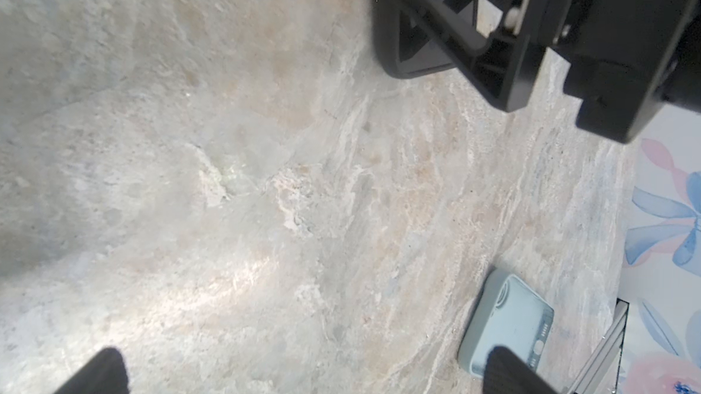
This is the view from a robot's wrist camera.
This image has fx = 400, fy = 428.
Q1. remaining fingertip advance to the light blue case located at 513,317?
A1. 171 mm ahead.

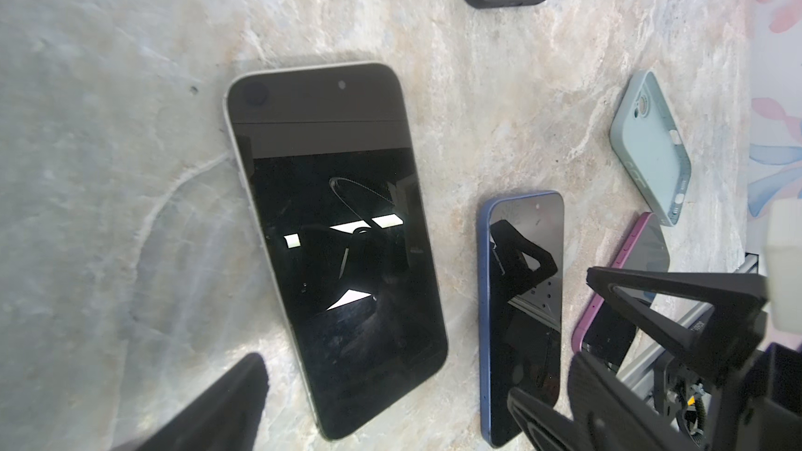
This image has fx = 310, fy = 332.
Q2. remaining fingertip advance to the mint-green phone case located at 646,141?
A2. 213 mm ahead.

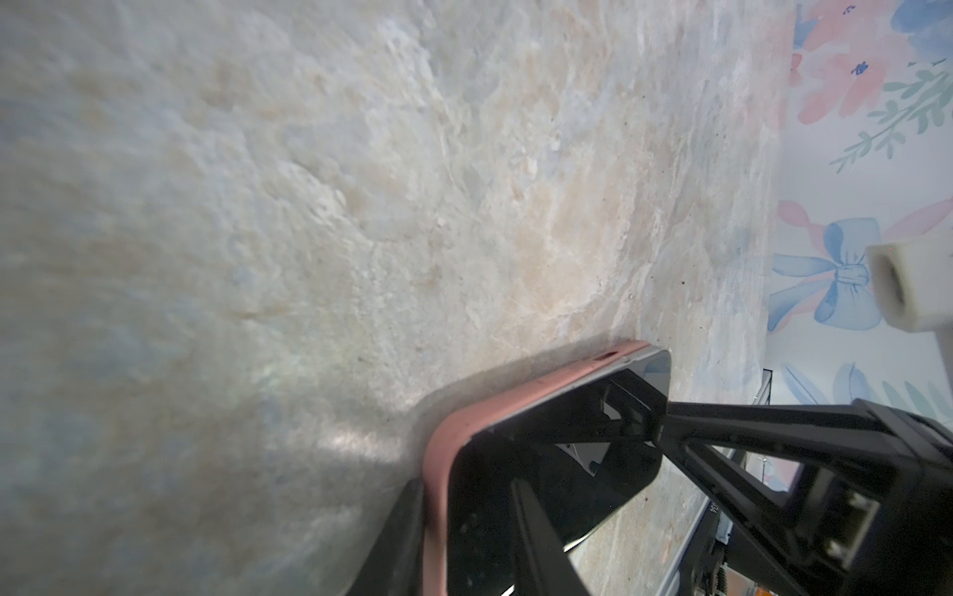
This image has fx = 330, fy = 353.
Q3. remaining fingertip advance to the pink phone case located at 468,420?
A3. 13 mm ahead.

